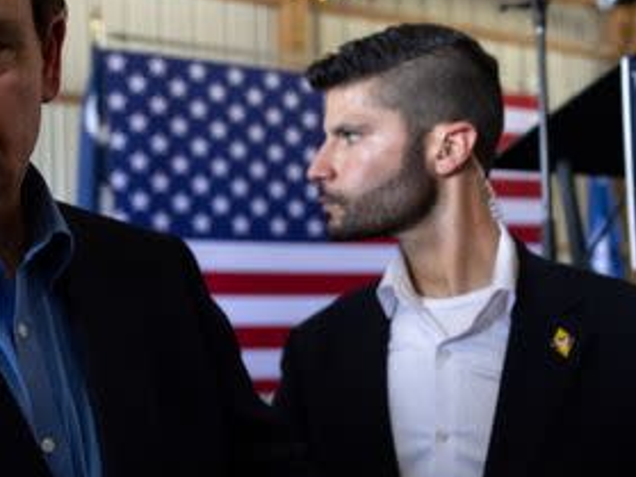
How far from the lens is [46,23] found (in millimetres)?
1208

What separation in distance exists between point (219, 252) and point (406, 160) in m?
3.21

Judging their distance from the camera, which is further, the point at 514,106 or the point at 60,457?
the point at 514,106

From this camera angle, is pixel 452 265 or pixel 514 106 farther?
pixel 514 106

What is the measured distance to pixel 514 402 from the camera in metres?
1.74

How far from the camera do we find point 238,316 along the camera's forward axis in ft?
16.9

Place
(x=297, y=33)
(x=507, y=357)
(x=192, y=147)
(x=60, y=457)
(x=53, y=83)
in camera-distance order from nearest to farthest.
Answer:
(x=60, y=457) < (x=53, y=83) < (x=507, y=357) < (x=192, y=147) < (x=297, y=33)

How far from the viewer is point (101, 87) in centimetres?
548

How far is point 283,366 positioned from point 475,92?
2.41 feet

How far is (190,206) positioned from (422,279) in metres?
3.49

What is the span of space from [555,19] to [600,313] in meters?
10.4

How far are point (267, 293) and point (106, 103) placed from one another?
1.27 m

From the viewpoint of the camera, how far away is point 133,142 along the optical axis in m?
5.50

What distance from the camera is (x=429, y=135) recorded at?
232cm

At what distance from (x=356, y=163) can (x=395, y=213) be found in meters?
0.18

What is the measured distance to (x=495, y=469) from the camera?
1696mm

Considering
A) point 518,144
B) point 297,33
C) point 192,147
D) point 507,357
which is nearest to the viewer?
point 507,357

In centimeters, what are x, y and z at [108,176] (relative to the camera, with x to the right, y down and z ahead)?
(-107, -31, 546)

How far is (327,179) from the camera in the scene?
2.39 m

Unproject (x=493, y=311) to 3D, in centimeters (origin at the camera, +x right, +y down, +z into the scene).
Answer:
(31, 13, 194)

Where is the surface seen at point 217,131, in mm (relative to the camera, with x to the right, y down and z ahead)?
(-536, -569, 5762)

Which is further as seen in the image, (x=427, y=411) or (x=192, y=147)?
(x=192, y=147)

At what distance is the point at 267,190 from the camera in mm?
5737
